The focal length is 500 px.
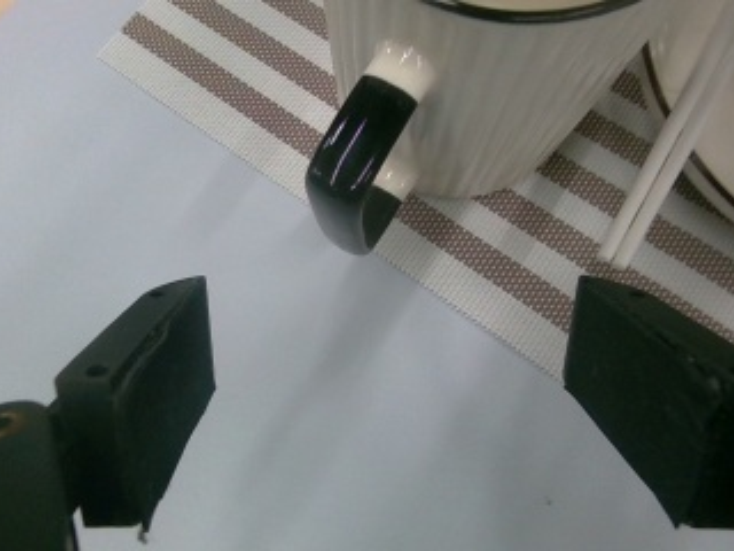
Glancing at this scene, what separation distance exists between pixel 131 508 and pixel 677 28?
8.66 inches

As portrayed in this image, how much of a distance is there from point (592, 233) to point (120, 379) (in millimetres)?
168

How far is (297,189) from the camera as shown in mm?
188

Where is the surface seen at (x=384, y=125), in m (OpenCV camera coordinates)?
(0.003, -0.031, 0.104)

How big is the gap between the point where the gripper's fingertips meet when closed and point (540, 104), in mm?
63

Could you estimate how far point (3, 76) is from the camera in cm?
20.0

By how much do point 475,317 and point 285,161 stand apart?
0.092 metres

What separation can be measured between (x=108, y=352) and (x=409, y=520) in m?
0.129

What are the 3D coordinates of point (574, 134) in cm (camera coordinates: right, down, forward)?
(7.8, -5.4, 19.3)

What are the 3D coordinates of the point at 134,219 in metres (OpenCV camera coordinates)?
(-0.090, -0.022, 0.186)

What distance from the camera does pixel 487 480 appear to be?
0.546ft

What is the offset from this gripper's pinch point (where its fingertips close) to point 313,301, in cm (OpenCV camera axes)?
(-2.3, 0.2, 6.5)

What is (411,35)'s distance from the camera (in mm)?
103

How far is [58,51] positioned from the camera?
0.203 metres

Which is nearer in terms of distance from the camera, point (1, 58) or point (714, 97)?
point (714, 97)

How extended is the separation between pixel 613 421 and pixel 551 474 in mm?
92

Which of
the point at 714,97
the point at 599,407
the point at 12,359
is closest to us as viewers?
the point at 599,407

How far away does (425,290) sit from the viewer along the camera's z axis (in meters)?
0.180

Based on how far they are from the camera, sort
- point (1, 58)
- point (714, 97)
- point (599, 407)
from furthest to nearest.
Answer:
point (1, 58), point (714, 97), point (599, 407)

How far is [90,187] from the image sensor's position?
0.189 meters

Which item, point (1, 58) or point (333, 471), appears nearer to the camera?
point (333, 471)

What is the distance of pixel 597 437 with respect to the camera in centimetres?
16.9

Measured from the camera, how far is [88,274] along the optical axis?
0.181 metres

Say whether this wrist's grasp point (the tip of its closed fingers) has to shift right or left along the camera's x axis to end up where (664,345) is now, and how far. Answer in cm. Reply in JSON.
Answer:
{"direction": "right", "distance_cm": 4.0}

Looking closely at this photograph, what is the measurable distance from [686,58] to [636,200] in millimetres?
65

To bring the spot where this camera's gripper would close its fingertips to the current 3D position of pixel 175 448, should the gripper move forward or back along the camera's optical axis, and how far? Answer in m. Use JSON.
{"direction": "back", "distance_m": 0.035}

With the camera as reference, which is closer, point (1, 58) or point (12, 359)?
point (12, 359)
